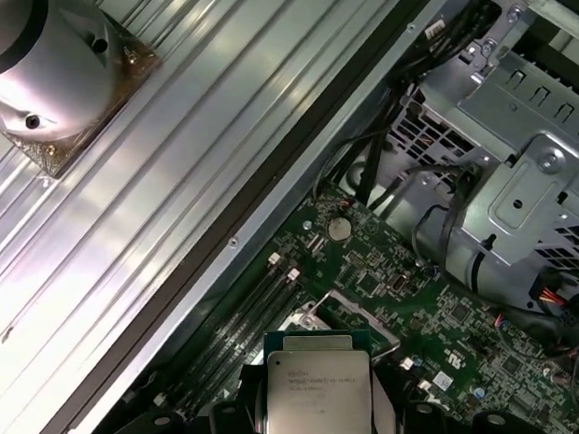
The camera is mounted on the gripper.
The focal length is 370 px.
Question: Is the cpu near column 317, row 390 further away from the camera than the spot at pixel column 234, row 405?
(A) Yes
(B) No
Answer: (A) Yes

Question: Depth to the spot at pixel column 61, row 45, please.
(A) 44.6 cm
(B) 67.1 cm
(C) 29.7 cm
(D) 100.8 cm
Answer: (C) 29.7 cm

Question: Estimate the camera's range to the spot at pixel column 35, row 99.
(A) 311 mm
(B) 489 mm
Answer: (A) 311 mm

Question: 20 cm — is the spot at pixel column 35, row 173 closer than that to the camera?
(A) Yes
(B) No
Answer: (B) No

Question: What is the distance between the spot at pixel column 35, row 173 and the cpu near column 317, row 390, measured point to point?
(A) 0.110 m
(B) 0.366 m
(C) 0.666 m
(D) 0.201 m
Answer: (B) 0.366 m

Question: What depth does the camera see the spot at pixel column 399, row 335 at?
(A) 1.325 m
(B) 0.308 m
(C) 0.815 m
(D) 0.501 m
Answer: (B) 0.308 m

